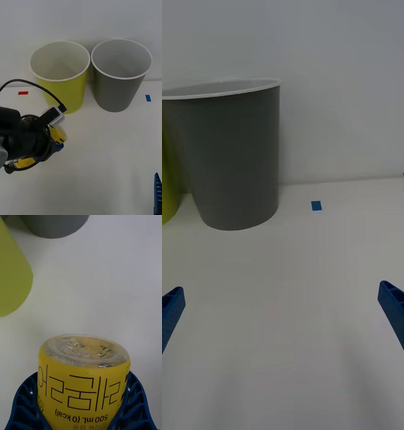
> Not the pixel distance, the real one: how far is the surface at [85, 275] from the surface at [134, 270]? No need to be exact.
about 4 inches
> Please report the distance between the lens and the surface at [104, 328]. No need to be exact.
about 10 inches
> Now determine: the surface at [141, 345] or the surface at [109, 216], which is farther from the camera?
the surface at [109, 216]
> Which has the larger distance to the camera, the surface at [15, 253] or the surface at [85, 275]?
the surface at [85, 275]
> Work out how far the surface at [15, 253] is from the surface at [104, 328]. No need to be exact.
about 7 inches
